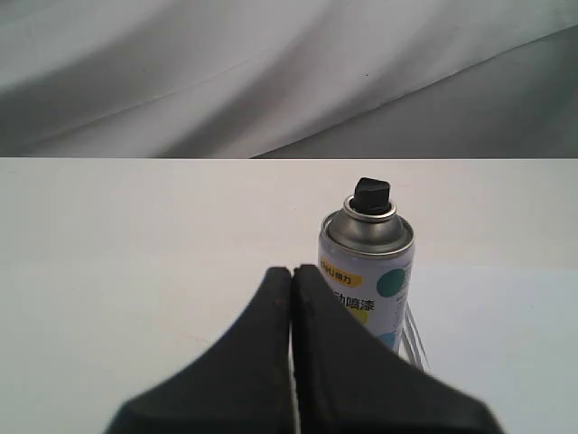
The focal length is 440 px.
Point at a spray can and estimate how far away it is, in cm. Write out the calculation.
Position in the image: (366, 241)
Edge pixels: (319, 256), (410, 269)
Apparent size = sqrt((410 - 319)^2 + (269 - 256)^2) = 92 px
Physical size: about 5.5 cm
Depth = focal length * physical size / apparent size = 440 * 5.5 / 92 = 26.3 cm
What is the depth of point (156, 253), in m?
0.474
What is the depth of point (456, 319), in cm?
38.7
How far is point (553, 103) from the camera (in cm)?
97.0
